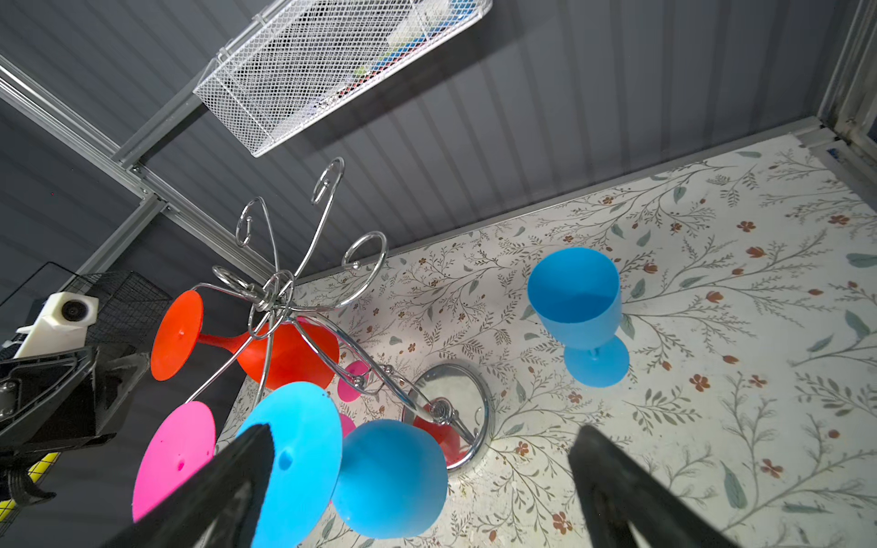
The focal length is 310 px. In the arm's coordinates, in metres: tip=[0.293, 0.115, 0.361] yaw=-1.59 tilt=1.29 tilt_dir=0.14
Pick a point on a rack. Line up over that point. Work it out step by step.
Rack: pixel (327, 48)
Going straight down, the gripper lands at: (588, 544)
Gap right in the picture ≈ -0.093 m
Gap up in the picture ≈ 0.420 m
Picture right, in the arm's axes = (cos(yaw), sin(yaw)) = (cos(-1.59), sin(-1.59)) = (-0.019, -1.000)
Picture up, in the arm's axes = (-sin(yaw), cos(yaw)) = (1.000, -0.019)
Move = gap right · picture right + gap up · picture up = -0.093 · (-0.019, -1.000) + 0.420 · (1.000, -0.019) = (0.422, 0.085) m
Target = tip + move = (0.293, 0.115) + (0.422, 0.085) = (0.715, 0.200) m
Distance to move = √(0.422² + 0.085²) = 0.430 m
Lined up before moving (within 0.02 m)? 0.430 ≥ 0.02, so no
